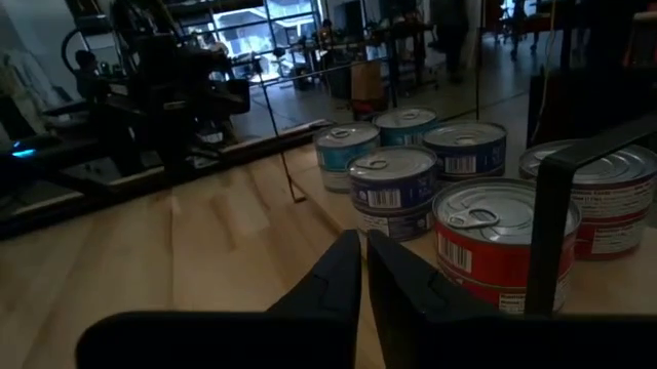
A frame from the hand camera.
**Question:** Check whether the end effector's approach axis comes within 4 centimetres of the blue-labelled tin located at x=393, y=172.
A) No
B) Yes
**Answer:** A

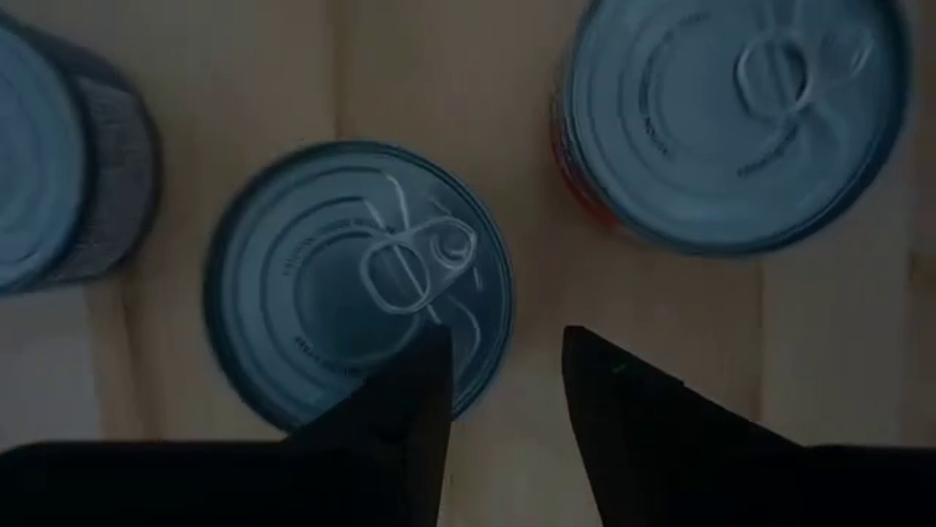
**Question:** Check whether the end effector's approach axis comes within 2 centimetres of the blue-sided tin located at x=359, y=251.
A) No
B) Yes
**Answer:** A

